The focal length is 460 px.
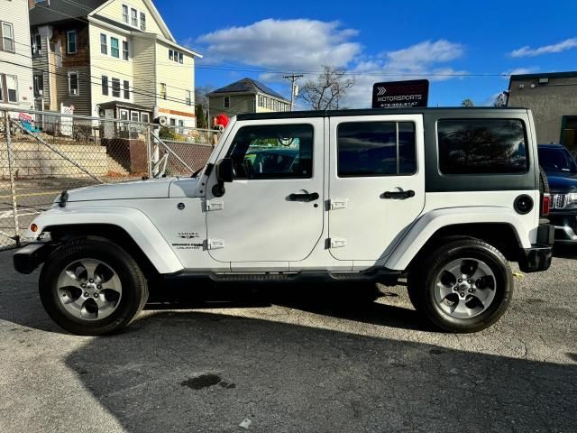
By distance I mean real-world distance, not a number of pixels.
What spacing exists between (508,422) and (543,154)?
697 cm

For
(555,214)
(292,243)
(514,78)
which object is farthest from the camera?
(514,78)

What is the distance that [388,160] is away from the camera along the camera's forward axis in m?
3.98

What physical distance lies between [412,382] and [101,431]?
80.5 inches

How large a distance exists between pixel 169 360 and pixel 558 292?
4.38 metres

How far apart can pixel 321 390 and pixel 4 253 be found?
5.95m

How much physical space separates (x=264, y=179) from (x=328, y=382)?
1728mm

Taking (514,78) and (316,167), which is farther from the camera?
(514,78)

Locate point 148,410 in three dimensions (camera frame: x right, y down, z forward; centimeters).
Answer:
(-88, 122, 288)

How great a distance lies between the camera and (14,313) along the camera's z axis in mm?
4582

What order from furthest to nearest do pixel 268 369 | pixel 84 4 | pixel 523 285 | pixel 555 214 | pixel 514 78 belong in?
pixel 84 4 > pixel 514 78 > pixel 555 214 > pixel 523 285 > pixel 268 369

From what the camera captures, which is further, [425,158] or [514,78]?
[514,78]

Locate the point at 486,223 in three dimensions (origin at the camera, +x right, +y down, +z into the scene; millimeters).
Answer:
(1709, 58, 3953)

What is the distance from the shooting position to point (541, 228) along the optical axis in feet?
13.2

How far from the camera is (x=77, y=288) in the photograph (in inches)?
158

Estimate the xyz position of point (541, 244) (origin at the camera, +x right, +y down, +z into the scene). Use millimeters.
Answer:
(2233, 243, 4043)

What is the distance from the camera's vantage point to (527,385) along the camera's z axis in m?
3.18

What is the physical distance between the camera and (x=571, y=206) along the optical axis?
6672 mm

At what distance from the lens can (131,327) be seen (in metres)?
4.21

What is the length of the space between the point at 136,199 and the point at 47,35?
1426 inches

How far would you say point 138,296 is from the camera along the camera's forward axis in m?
3.96

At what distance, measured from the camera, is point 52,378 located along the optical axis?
329cm
